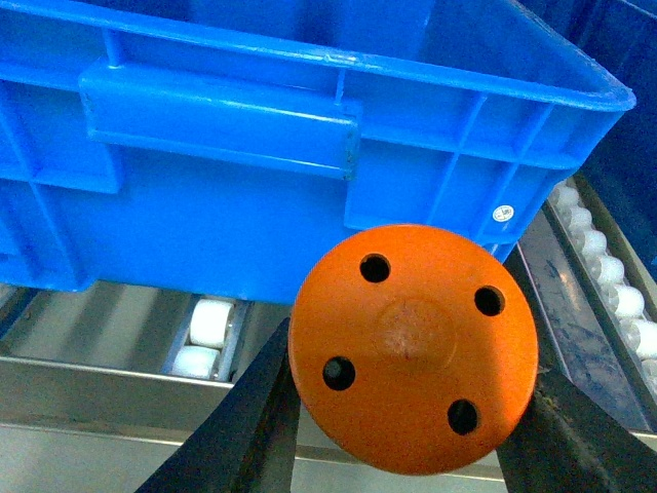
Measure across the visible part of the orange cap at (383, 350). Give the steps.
True size ≈ 4.5 cm
Edge pixels: (287, 350), (538, 350)
Size in the image = 538 − 287 = 251 px
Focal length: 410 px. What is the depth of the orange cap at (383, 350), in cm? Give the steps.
Depth = focal length × true size / size in the image = 410 × 4.5 / 251 = 7.4 cm
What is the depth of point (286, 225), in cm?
19.0
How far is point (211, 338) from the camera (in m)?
0.252
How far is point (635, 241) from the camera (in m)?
0.378
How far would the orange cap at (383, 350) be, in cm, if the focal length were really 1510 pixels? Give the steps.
Depth = focal length × true size / size in the image = 1510 × 4.5 / 251 = 27.1 cm
